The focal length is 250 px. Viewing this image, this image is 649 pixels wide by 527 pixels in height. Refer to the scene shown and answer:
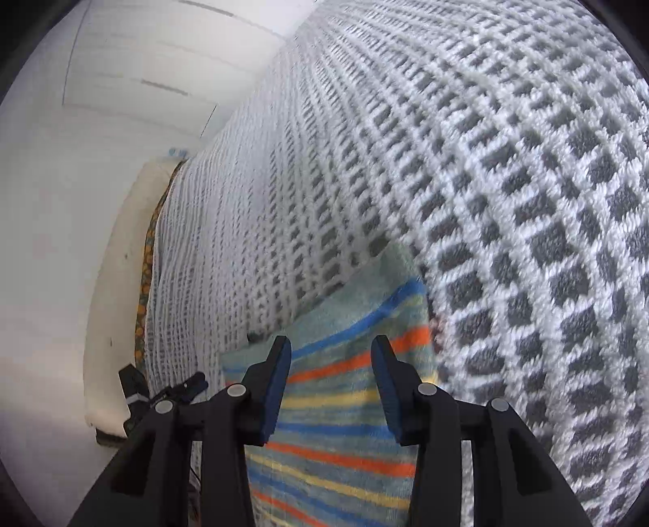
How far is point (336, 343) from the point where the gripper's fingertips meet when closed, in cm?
5.8

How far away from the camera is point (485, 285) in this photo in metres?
0.119

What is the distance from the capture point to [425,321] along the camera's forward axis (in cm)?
13.9

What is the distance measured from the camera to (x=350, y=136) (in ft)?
0.806

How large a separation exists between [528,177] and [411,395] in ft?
0.433

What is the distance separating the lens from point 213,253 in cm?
43.4

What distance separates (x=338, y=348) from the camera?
184 millimetres

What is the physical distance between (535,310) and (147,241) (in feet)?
4.914

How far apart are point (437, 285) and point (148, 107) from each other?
9.462ft

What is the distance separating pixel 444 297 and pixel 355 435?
0.113 metres

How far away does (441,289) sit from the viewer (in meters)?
0.142

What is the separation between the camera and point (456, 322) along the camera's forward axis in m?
0.129

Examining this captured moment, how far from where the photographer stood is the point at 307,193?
26.4 cm

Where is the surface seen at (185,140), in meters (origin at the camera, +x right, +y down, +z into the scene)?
(-1.475, -1.409, 2.001)

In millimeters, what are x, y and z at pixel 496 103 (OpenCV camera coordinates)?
(119, -124, 116)

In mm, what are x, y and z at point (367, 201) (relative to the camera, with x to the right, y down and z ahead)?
(31, -61, 196)

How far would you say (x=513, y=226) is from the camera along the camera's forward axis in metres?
0.109

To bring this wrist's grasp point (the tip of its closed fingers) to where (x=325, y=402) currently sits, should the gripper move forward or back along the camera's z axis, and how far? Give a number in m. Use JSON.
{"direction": "forward", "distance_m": 0.056}

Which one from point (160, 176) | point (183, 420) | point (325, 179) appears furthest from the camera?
point (160, 176)

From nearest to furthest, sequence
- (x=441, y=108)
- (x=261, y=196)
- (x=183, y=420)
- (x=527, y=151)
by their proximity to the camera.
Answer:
1. (x=183, y=420)
2. (x=527, y=151)
3. (x=441, y=108)
4. (x=261, y=196)

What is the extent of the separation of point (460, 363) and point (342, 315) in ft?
0.298

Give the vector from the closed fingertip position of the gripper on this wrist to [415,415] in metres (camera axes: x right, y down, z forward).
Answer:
(0.027, 0.007, -0.061)

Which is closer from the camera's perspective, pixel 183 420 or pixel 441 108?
pixel 183 420

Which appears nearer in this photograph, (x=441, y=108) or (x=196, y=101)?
(x=441, y=108)

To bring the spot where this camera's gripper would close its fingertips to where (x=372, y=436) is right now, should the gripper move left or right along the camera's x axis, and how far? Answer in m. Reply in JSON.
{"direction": "right", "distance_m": 0.028}

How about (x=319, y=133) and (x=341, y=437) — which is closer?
(x=341, y=437)

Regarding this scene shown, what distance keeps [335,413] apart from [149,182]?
6.058 feet
